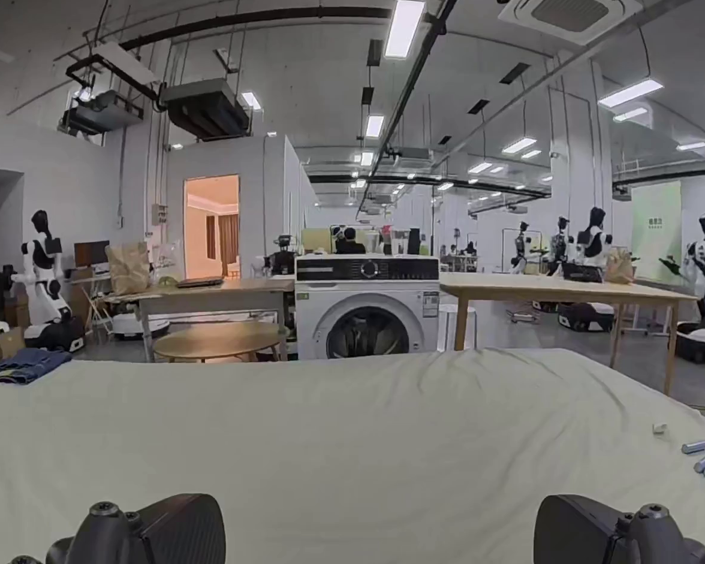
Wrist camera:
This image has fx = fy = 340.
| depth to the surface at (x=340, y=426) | 0.539 metres. |
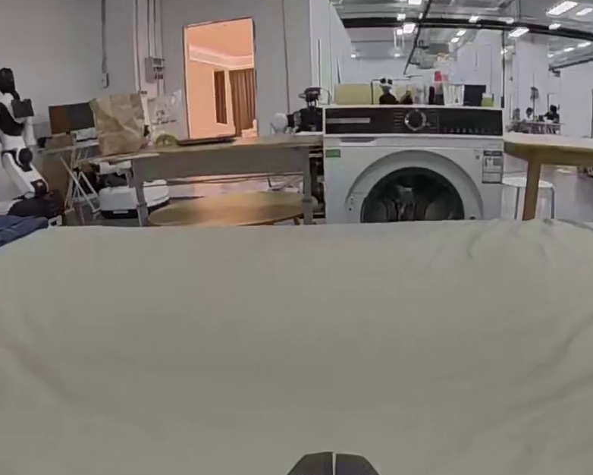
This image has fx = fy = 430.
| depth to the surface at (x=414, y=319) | 0.490 metres. |
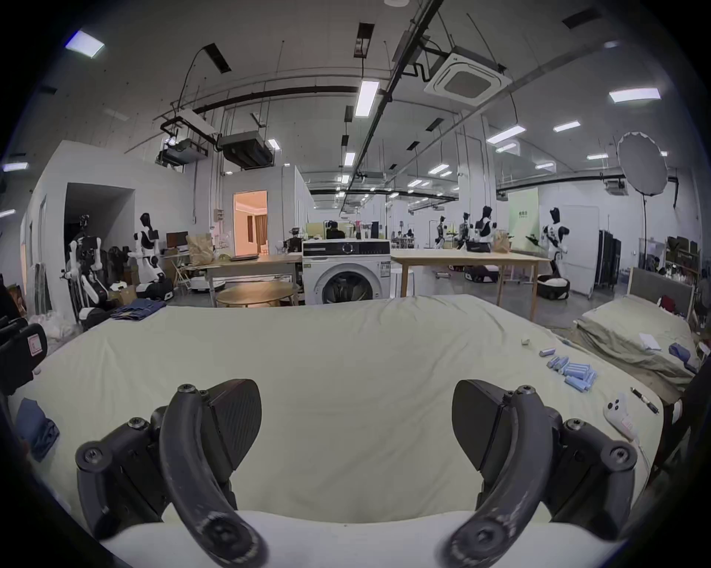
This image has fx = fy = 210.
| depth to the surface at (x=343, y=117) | 5.820 metres. |
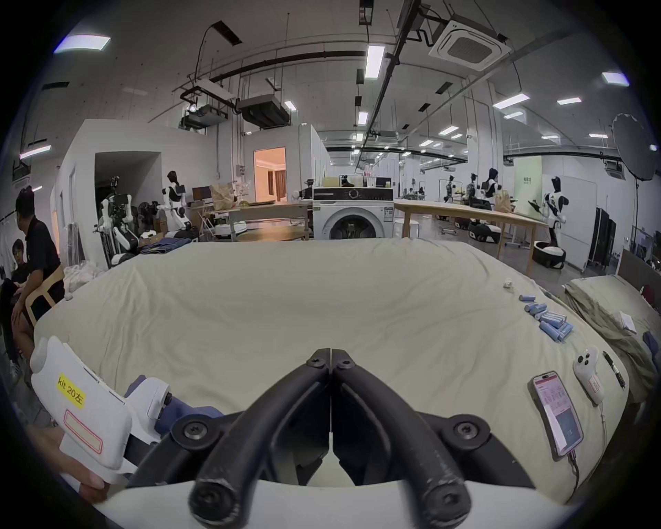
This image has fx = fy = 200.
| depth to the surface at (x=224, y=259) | 0.743 metres. |
